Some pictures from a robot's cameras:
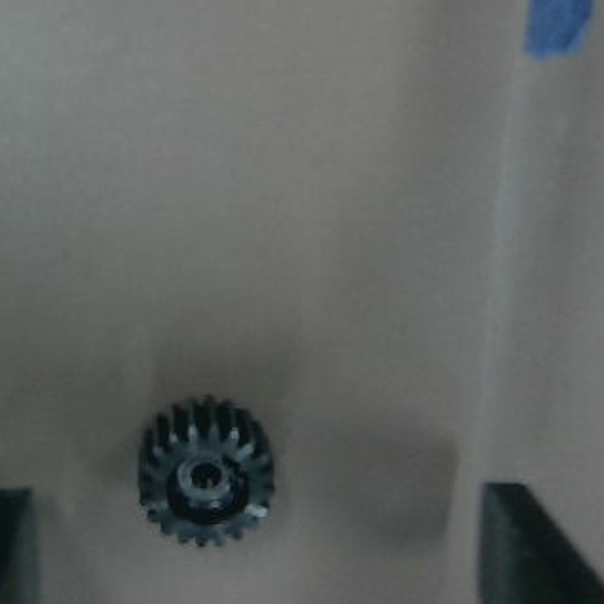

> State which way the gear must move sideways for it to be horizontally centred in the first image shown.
right
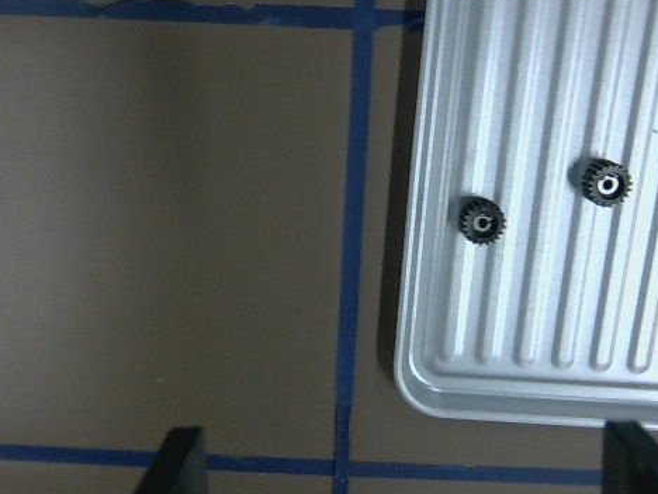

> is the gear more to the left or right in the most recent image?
right
